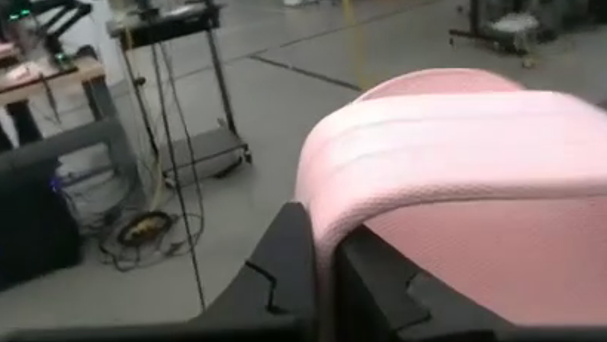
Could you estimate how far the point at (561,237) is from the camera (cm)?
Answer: Looking through the camera, the point at (561,237) is about 13.1 cm away.
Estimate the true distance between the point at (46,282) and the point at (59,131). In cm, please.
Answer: The distance separating the point at (46,282) and the point at (59,131) is roughly 75.0 cm.
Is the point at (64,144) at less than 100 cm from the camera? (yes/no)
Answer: No
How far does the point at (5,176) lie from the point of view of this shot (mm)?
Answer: From the viewpoint of this photo, the point at (5,176) is 2124 mm away.
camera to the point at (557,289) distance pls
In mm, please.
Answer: The estimated depth of the point at (557,289) from the camera is 132 mm.
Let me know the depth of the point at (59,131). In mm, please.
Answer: The point at (59,131) sits 2389 mm from the camera.
